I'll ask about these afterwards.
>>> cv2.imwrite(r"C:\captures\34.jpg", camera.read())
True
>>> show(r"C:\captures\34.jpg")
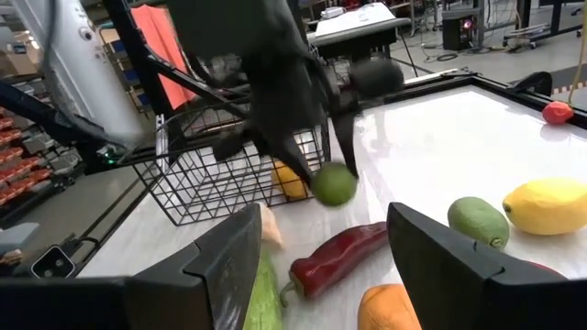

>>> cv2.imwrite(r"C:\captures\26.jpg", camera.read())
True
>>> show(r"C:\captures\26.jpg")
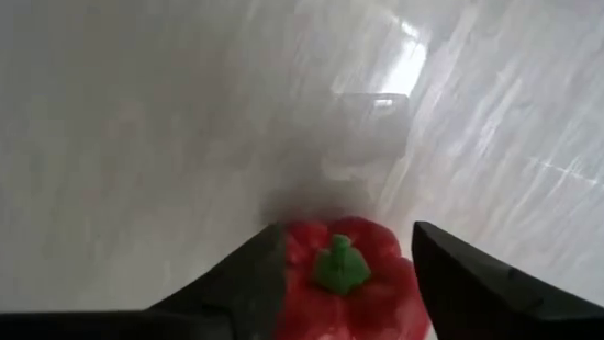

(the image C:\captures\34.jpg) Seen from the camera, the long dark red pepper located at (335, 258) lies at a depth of 0.27 m.
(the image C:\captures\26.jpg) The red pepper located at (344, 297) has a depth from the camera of 0.12 m.
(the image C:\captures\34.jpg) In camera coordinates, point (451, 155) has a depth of 0.43 m.
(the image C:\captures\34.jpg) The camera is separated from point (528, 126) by 0.45 m.
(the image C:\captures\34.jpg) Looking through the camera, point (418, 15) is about 4.84 m away.
